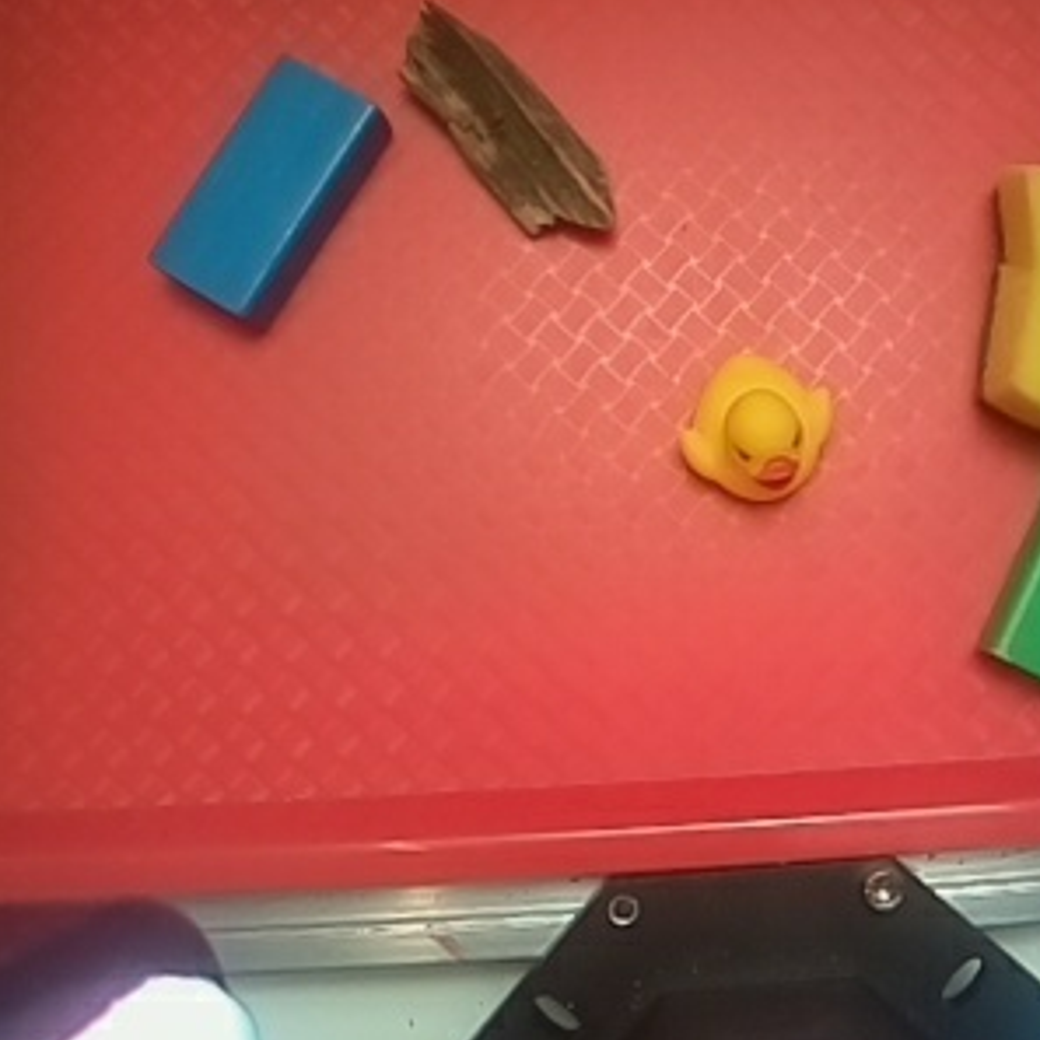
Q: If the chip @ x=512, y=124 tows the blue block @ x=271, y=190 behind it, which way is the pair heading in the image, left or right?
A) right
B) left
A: A) right
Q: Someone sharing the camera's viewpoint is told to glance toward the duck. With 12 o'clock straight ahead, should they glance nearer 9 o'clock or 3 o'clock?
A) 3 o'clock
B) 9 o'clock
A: A) 3 o'clock
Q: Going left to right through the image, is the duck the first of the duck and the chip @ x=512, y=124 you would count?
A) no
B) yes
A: A) no
